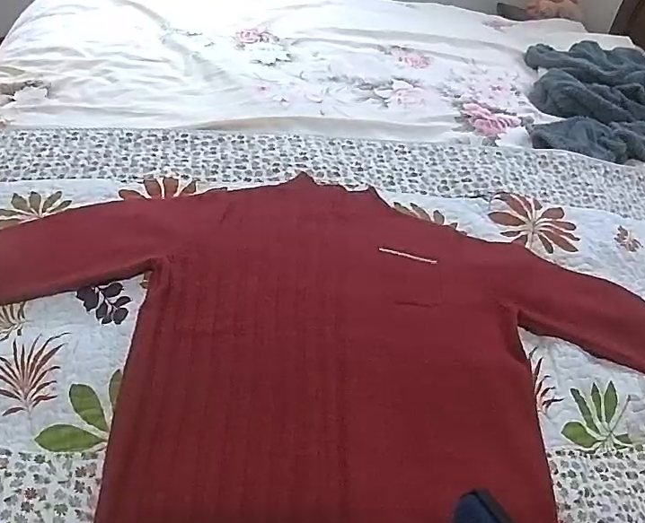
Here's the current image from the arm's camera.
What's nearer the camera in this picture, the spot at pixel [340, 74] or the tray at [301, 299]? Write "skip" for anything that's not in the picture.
skip
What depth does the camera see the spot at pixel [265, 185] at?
It's 86.0 cm away.
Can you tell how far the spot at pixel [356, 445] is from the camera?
It's about 52.9 cm away.
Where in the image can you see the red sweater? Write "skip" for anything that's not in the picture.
[313, 403]
